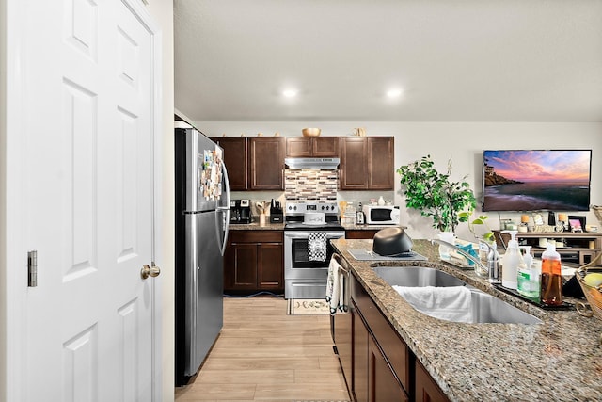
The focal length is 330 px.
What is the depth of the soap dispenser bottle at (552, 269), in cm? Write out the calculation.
Edges: (551, 242), (551, 305)
True size ≈ 21.3 cm
Size in pixels = 305 − 242 = 63 px
Distance = focal length × true size / size in pixels = 330 × 21.3 / 63 = 111.6 cm
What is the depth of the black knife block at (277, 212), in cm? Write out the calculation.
Edges: (276, 199), (276, 223)
True size ≈ 33.6 cm
Size in pixels = 223 − 199 = 24 px
Distance = focal length × true size / size in pixels = 330 × 33.6 / 24 = 462.0 cm
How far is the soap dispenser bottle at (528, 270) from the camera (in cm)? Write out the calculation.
Edges: (529, 246), (528, 299)
True size ≈ 19.3 cm
Size in pixels = √((529 − 528)² + (299 − 246)²) = 53 px
Distance = focal length × true size / size in pixels = 330 × 19.3 / 53 = 120.2 cm
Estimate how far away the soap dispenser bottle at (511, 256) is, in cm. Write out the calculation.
Edges: (516, 230), (507, 288)
True size ≈ 23.2 cm
Size in pixels = √((516 − 507)² + (288 − 230)²) = 59 px
Distance = focal length × true size / size in pixels = 330 × 23.2 / 59 = 129.8 cm
